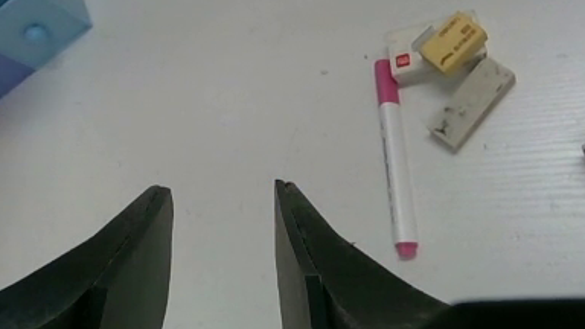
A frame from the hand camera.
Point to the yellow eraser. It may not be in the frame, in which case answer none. [453, 40]
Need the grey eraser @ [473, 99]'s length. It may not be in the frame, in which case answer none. 5.6 cm, roughly.
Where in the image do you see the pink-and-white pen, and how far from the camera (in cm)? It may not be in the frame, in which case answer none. [393, 151], 36.3 cm
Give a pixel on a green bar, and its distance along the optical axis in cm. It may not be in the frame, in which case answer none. none
